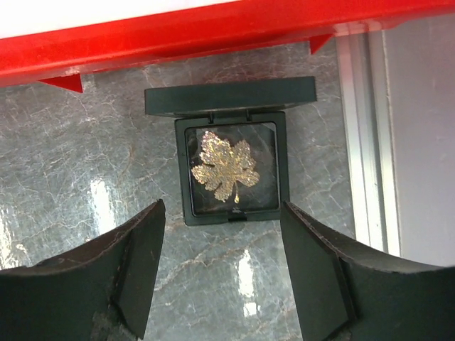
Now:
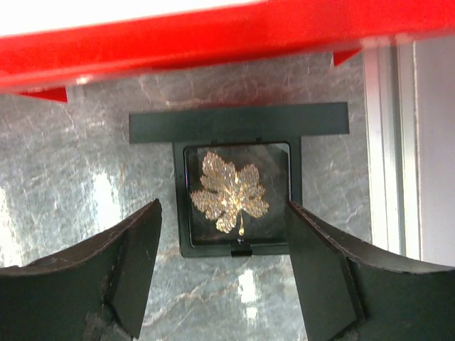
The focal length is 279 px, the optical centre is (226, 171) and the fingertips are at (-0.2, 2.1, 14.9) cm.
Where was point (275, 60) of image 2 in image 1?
[261, 51]
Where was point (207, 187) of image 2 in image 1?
[206, 162]
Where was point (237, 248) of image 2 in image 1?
[233, 216]
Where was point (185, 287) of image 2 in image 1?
[189, 254]
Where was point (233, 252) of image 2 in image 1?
[230, 219]
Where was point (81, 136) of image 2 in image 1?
[94, 122]
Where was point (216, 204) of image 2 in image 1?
[214, 176]
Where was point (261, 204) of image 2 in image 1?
[253, 175]
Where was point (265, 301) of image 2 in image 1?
[260, 264]
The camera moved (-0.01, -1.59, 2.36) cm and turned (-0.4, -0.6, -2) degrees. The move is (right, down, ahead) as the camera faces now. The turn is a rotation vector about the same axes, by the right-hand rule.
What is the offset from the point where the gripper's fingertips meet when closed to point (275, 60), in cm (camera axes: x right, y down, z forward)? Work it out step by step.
Same point in image 1: (261, 51)
Lens distortion: small
Corrected for the turn = (261, 51) rotated by (0.4, 0.6, 2) degrees = (268, 50)
Shift in y = 50 - 60 = -10 px
Pixels from centre = 50 - 171 = -121 px
Depth = (focal length · move down - pixels from centre · move ahead) / shift = (279 · (-1.59) - (-121) · 2.36) / (-10) = (-443.61 - (-285.56)) / (-10) = -158.05 / (-10) = 15.8 cm
Right of the camera = (x - centre x) · depth / focal length = (275 - 226) · 15.8 / 279 = 2.8 cm
Down from the camera = (y - centre y) · depth / focal length = (60 - 171) · 15.8 / 279 = -6.3 cm
Offset = (right, down, depth) - fingertips = (2.8, -6.3, 15.8) - (-0.2, 2.1, 14.9) = (3.0, -8.4, 0.9) cm
Between the fingers? no
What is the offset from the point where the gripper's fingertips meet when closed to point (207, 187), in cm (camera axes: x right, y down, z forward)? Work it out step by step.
Same point in image 1: (206, 162)
Lens distortion: small
Corrected for the turn = (206, 162) rotated by (0.4, 0.6, 2) degrees = (209, 159)
Shift in y = 159 - 187 = -28 px
Pixels from centre = 159 - 171 = -12 px
Depth = (focal length · move down - pixels from centre · move ahead) / shift = (279 · (-1.59) - (-12) · 2.36) / (-28) = (-443.61 - (-28.32)) / (-28) = -415.29 / (-28) = 14.8 cm
Right of the camera = (x - centre x) · depth / focal length = (207 - 226) · 14.8 / 279 = -1.0 cm
Down from the camera = (y - centre y) · depth / focal length = (187 - 171) · 14.8 / 279 = 0.8 cm
Offset = (right, down, depth) - fingertips = (-1.0, 0.8, 14.8) - (-0.2, 2.1, 14.9) = (-0.8, -1.3, -0.1) cm
Between the fingers? maybe
